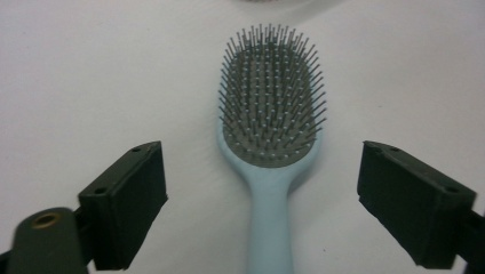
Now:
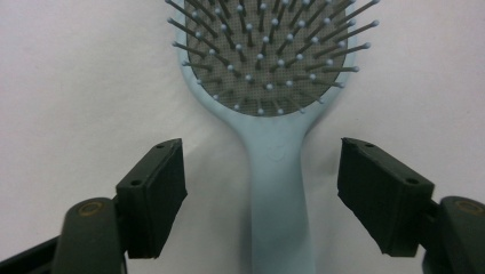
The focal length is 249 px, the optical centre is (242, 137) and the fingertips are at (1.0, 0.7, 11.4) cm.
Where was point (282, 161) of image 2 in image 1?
[275, 196]
